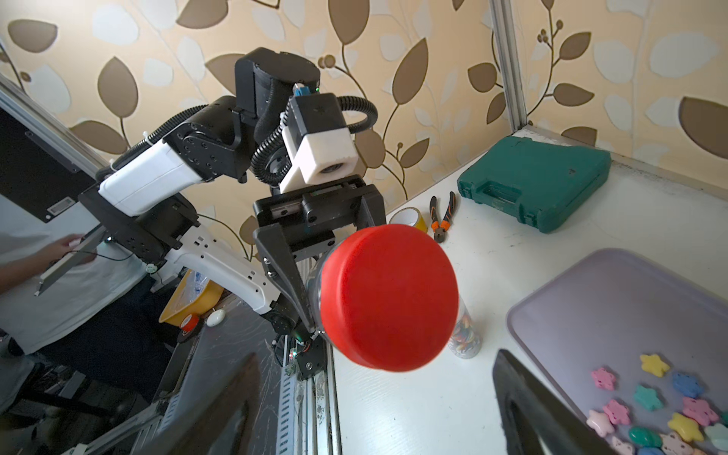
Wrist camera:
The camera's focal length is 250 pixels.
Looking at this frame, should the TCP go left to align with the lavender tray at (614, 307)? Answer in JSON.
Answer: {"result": false}
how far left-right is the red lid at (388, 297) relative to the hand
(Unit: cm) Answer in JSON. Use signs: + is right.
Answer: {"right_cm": 0.7}
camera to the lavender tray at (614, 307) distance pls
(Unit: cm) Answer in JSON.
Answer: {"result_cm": 35.6}
